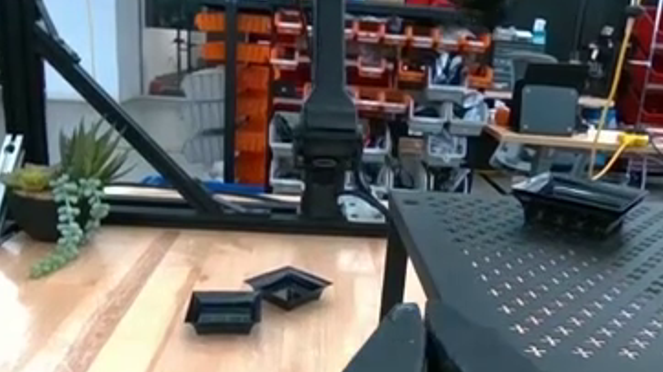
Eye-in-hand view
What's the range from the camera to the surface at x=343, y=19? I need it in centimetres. 73.2 cm.
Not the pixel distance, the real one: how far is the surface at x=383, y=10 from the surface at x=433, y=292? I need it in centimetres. 216.0 cm.
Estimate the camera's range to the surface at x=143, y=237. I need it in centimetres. 71.9 cm.
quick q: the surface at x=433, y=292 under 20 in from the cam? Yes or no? Yes.
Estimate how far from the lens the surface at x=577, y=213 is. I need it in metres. 0.327 m.
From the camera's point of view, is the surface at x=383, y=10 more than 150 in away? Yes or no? No.
